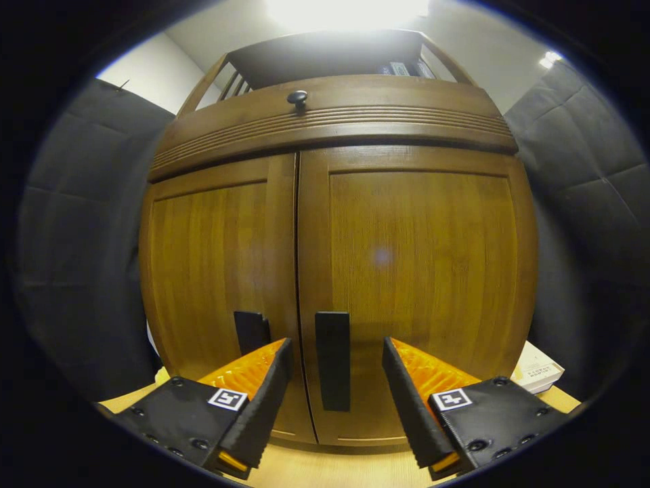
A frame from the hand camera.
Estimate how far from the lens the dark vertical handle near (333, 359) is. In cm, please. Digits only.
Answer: 17.8
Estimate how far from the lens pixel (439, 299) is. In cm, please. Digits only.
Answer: 18.3
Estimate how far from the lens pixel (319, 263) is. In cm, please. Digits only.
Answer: 20.8
